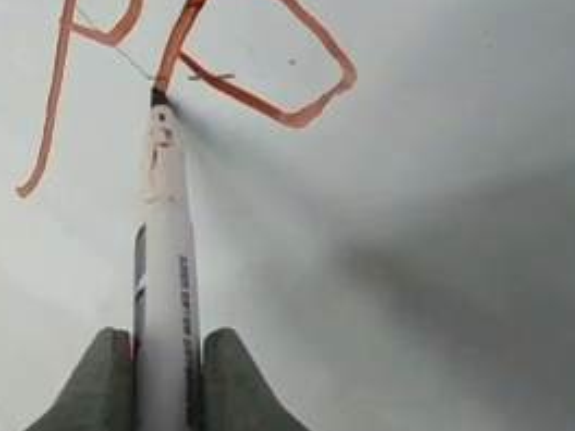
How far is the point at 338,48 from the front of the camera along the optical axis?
152mm

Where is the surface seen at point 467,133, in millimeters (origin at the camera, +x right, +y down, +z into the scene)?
(26, -12, 146)

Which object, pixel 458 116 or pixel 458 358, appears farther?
pixel 458 358

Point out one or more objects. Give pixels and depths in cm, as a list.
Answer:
- marker (162, 244): 14.9 cm

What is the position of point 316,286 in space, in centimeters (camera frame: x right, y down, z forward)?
(0.5, 1.3, 18.0)

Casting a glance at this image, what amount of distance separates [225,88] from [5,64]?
0.063 m

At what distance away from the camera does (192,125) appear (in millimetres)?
177

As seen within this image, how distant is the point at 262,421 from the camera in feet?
0.336

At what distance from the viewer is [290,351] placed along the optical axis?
0.194 meters

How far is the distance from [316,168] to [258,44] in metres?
0.024

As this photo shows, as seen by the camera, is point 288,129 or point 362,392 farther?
point 362,392

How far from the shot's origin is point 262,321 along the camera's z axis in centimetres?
19.5

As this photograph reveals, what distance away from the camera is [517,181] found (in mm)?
145

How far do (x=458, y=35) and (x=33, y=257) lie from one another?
13.4 centimetres

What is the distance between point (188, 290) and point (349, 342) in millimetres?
48

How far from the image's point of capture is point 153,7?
170 millimetres

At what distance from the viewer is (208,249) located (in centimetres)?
19.3
